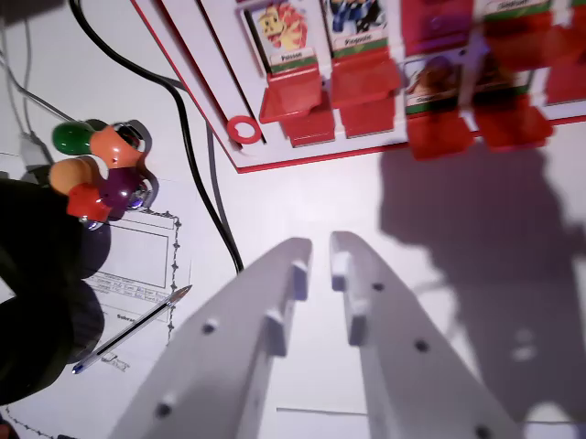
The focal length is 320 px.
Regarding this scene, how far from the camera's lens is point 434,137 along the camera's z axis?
0.493 ft

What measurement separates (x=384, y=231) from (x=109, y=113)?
211 mm

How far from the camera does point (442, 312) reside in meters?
0.193

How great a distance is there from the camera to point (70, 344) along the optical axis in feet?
0.823

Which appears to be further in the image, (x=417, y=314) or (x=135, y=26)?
(x=135, y=26)

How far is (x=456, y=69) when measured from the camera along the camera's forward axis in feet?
0.471

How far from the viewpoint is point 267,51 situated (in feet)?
0.468

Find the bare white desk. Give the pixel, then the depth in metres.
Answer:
[476, 302], 0.187 metres

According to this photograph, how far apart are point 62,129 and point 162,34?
126 mm

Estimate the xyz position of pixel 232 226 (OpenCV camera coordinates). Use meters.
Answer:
(-0.043, 0.013, 0.220)

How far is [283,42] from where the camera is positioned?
0.139 m

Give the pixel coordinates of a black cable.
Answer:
(196,174)

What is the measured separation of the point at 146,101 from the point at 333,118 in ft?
0.459

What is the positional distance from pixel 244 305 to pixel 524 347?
19.4 centimetres

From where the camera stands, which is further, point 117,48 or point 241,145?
point 117,48

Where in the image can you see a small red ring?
(244, 131)

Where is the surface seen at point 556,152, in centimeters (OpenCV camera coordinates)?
(13.8, -2.9, 16.6)

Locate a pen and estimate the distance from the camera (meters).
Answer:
(133, 329), 0.252 meters

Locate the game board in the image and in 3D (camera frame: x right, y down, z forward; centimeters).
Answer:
(302, 152), at (0.5, -3.3, 18.6)

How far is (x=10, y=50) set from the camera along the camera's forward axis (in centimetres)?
24.8

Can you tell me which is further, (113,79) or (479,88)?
(113,79)

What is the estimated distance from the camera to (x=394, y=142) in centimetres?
17.6
